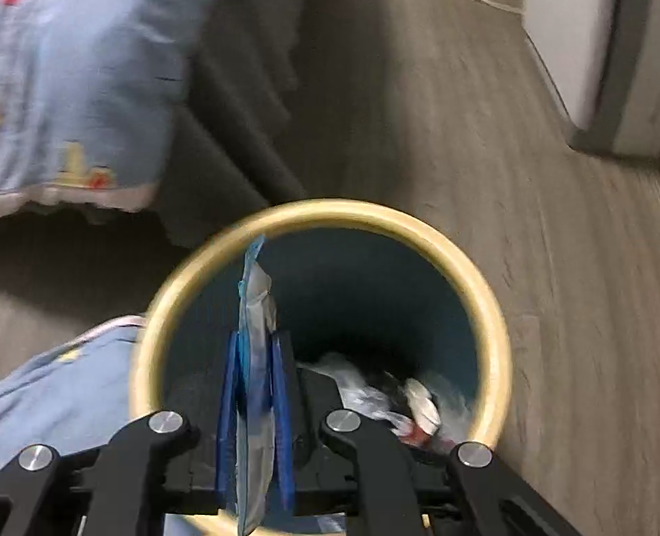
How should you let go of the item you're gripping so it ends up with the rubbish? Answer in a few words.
Open the jaws over the bin

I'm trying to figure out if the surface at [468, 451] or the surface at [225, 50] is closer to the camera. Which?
the surface at [468, 451]

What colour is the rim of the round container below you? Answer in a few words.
Yellowish gold

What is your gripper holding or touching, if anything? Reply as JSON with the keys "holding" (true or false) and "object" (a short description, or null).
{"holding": true, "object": "thin, shiny plastic wrapper or packet, whitish with blue edges"}

